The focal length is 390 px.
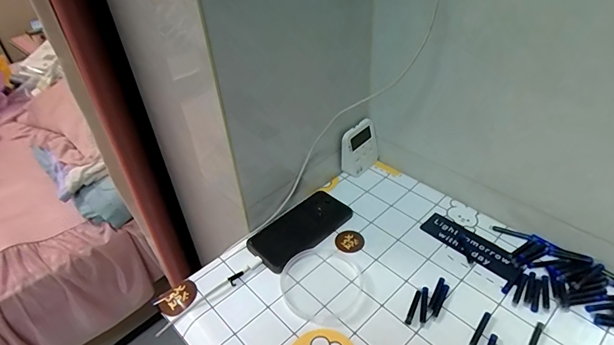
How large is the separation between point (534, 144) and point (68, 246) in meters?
0.975

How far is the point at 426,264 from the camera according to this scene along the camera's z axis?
50.8cm

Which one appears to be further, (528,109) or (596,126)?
(528,109)

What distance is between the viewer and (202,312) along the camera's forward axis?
473mm

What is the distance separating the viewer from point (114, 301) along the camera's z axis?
1000 millimetres

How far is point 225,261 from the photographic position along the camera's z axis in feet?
1.730

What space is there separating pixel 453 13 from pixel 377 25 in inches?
4.87

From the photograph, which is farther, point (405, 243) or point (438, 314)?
point (405, 243)

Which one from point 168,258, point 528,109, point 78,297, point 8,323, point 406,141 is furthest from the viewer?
point 168,258

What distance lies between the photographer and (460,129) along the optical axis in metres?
0.558

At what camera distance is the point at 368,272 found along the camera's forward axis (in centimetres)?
50.3

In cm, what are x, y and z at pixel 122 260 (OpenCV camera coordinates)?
(-46.5, 22.2, 97.8)

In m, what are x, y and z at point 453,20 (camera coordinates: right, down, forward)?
(0.179, -0.185, 0.475)

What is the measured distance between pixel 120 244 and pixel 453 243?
2.577 feet

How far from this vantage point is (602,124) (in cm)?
41.4

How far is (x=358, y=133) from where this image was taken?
2.121ft

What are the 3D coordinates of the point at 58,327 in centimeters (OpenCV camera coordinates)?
(-59.3, 37.1, 92.8)

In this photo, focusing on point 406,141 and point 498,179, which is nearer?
point 498,179

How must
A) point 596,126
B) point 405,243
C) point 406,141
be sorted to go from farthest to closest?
point 406,141, point 405,243, point 596,126

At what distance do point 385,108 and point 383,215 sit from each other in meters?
0.172

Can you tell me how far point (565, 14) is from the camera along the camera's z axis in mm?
387

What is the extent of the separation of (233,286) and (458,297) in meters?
0.278

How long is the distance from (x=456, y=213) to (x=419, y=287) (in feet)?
0.513
